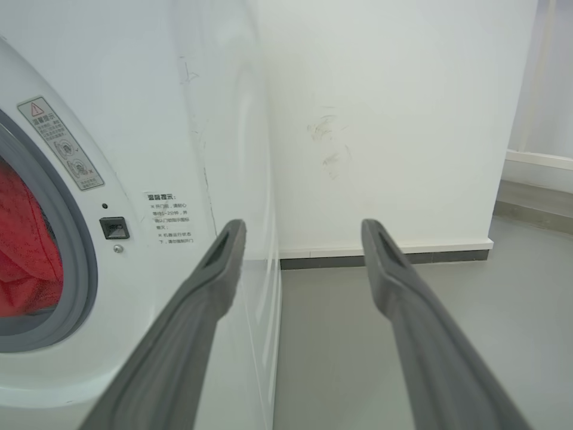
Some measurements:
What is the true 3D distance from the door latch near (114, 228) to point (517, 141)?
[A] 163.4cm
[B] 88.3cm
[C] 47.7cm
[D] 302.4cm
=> A
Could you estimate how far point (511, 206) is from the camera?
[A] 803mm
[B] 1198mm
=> B
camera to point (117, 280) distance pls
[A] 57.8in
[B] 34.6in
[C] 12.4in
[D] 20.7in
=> C
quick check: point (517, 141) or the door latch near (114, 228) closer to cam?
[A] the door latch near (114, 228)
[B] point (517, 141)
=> A
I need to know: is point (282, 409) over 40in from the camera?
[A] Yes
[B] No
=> B
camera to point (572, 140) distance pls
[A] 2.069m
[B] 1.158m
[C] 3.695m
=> B
